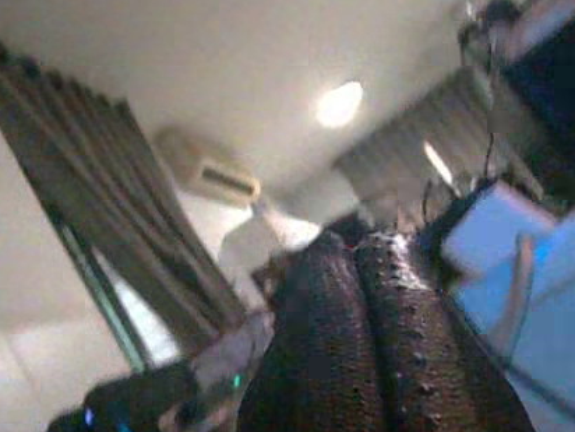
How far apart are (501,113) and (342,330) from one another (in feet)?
2.012

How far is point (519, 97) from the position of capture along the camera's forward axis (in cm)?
55.1

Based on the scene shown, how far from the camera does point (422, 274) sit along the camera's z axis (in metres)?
0.076

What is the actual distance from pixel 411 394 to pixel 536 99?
0.551m

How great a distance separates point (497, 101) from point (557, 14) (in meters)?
0.104

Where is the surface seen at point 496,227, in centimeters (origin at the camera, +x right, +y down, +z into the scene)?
(14.9, 0.8, 39.4)

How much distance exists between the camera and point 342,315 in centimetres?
6.9

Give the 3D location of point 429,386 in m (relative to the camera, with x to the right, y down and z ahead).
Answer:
(0.015, 0.019, 0.060)

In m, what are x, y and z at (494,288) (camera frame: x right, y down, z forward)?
(0.148, 0.052, 0.394)

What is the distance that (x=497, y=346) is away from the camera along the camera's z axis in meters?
0.400

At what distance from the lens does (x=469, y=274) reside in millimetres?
401

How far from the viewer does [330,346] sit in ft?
0.212

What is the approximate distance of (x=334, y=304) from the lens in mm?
70

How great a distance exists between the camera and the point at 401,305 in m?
0.070

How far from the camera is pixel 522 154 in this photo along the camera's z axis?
623mm

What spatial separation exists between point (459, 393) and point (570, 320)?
0.389 m
